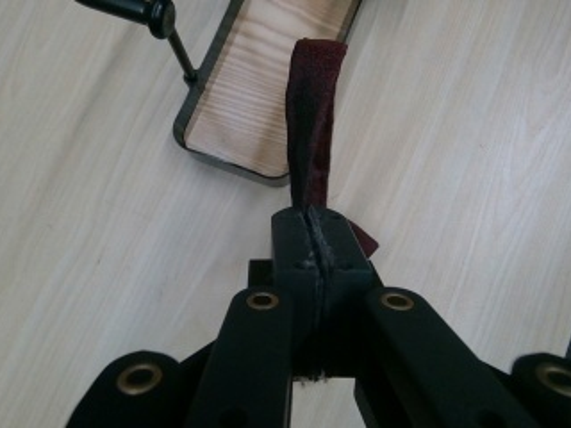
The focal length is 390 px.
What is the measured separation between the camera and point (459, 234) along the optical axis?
11.59 inches

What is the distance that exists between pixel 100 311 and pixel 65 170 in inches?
4.79

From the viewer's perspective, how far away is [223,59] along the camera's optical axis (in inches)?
12.45

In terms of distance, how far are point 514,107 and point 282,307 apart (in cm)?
31.2

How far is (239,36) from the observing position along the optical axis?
1.047ft

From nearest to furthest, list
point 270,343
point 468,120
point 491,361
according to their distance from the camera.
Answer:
point 270,343 < point 491,361 < point 468,120

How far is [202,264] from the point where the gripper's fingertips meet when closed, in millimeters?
200

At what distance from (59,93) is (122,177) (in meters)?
0.099

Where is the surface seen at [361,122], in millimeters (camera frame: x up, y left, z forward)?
(73, -60, 312)

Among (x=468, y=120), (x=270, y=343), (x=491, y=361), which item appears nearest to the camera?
(x=270, y=343)

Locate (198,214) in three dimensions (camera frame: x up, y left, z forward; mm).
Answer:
(-1, 69, 305)

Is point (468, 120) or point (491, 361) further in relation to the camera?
point (468, 120)

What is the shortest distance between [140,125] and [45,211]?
4.15 inches

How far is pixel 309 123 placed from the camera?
124 mm

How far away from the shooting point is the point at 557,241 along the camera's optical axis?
0.290 meters

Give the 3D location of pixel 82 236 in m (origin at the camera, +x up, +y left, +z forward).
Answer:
(-0.018, 0.164, 0.307)

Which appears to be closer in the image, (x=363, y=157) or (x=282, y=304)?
(x=282, y=304)

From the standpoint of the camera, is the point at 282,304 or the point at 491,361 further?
the point at 491,361

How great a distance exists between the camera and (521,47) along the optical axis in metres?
0.316

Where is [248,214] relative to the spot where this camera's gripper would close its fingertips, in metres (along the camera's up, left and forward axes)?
(0.007, 0.034, 0.190)

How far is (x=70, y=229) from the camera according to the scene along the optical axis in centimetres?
30.8

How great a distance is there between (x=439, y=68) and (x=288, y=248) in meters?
0.285

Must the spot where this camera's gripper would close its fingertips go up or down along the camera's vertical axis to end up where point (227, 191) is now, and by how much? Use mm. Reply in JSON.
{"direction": "up", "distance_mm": 25}

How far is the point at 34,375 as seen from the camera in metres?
0.291

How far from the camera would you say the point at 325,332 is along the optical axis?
8.5cm

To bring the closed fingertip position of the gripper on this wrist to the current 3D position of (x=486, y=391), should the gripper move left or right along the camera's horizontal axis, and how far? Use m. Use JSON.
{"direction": "right", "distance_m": 0.022}

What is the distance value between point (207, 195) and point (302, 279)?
0.235m
